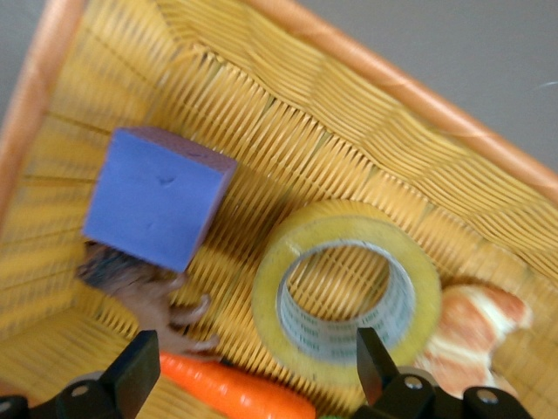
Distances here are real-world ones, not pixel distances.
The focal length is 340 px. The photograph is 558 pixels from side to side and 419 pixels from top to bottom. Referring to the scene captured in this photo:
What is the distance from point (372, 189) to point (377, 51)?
0.300 feet

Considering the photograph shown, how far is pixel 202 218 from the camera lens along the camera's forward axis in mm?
181

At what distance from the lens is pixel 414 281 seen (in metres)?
0.20

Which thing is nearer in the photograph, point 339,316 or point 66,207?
point 66,207

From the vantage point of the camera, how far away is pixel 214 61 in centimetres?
21.6

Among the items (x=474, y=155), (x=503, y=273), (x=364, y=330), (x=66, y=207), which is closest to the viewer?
(x=364, y=330)

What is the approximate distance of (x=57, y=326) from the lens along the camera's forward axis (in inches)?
9.69

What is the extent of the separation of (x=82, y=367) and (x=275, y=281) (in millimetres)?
158

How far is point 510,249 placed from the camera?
0.23 meters

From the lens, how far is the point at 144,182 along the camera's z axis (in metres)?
0.17

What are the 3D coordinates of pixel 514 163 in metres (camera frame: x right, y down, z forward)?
(0.114, -0.023, 0.163)

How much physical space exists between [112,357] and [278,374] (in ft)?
0.42

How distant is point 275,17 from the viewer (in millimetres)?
157

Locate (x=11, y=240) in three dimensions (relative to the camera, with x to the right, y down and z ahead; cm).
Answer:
(-15.8, 1.7, 19.6)

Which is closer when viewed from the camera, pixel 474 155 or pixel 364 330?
pixel 364 330

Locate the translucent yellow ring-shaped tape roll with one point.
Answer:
(346, 289)

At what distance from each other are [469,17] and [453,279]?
0.18 meters

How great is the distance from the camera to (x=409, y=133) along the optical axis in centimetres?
17.9
